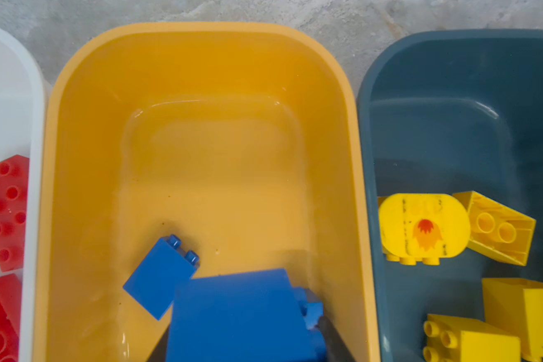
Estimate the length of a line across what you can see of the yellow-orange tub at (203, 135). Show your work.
Real span ≈ 16.2 cm
Opposite edges: (40, 225), (364, 201)
Apparent span = √((364 − 40)² + (225 − 201)²) = 325 px
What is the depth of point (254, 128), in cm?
21.2
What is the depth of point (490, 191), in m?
0.216
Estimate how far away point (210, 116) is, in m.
0.211
